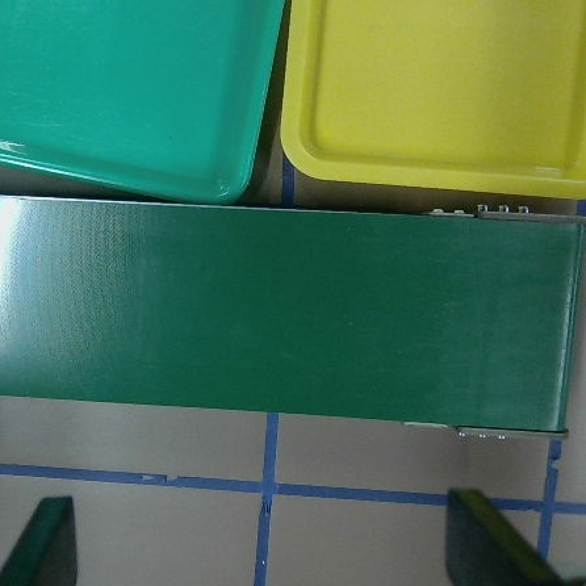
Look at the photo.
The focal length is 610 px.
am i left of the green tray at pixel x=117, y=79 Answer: No.
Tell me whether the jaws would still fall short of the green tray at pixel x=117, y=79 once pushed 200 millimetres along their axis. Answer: Yes.
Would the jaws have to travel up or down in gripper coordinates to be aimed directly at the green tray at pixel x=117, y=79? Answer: Up.
